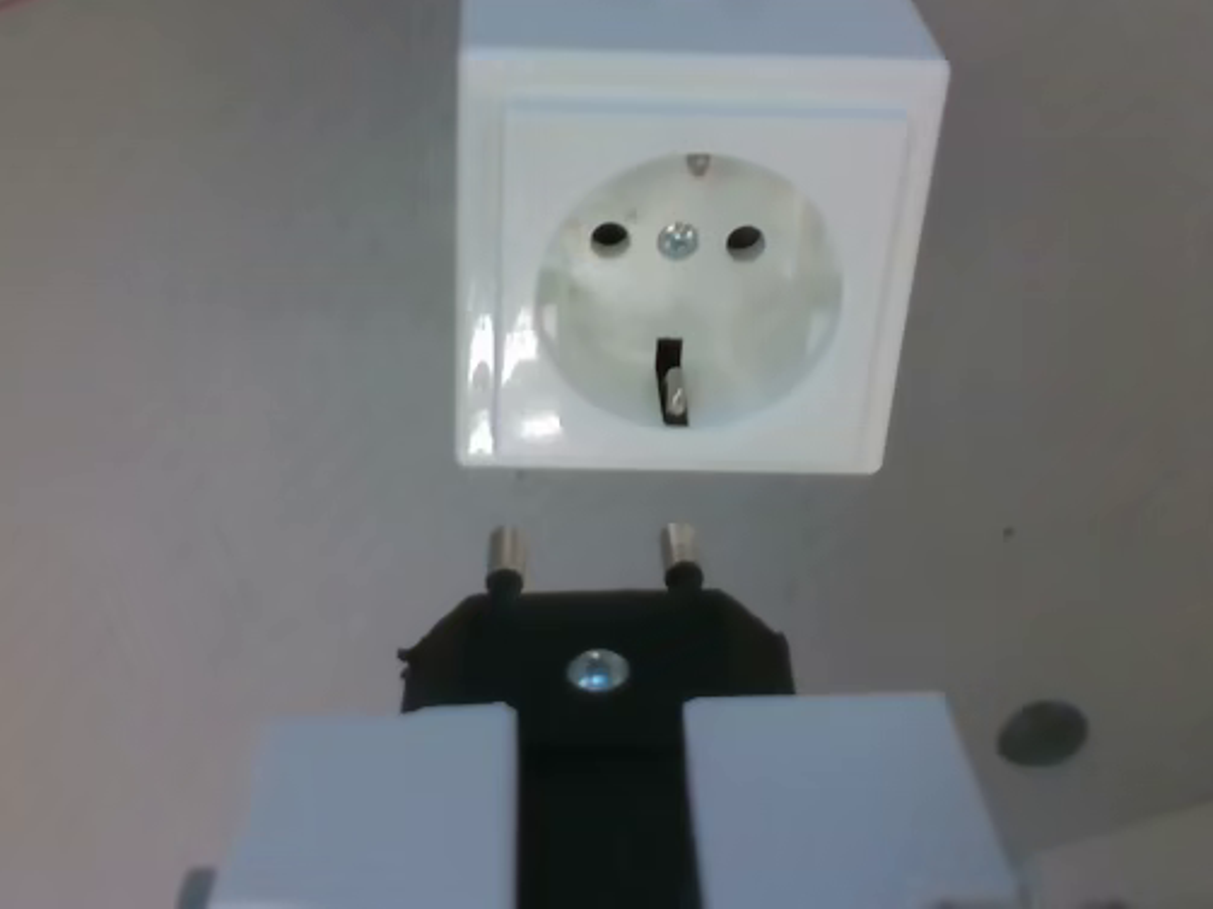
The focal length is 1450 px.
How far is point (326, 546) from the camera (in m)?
0.271
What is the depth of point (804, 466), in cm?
20.6
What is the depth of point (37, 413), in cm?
25.6
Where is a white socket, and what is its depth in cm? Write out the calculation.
Location: (695, 138)
Endpoints: (459, 207), (919, 220)
Span in the image = √((919 − 459)² + (220 − 207)²) = 460 px
True span ≈ 6.0 cm
Distance = focal length × true span / span in the image = 1450 × 6.0 / 460 = 18.9 cm
